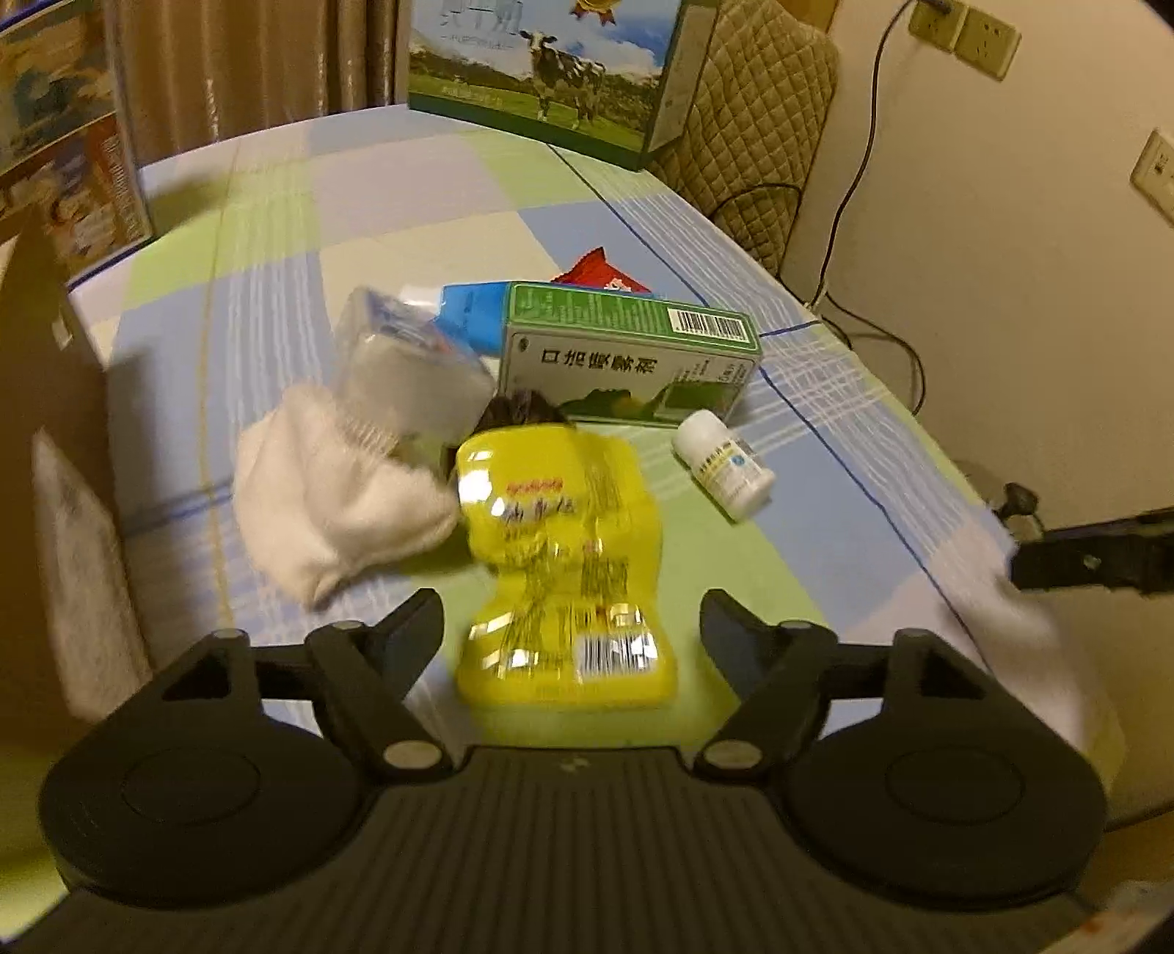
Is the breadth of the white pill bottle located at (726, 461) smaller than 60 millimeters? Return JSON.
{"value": true}
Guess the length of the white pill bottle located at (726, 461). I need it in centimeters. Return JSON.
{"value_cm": 5.3}
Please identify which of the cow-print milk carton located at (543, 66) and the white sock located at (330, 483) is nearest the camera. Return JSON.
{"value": "white sock"}
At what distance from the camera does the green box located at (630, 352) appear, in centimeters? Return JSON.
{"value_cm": 23.0}
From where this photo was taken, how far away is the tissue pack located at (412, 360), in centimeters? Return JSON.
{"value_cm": 17.9}
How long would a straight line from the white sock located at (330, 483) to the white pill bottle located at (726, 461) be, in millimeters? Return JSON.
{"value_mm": 160}
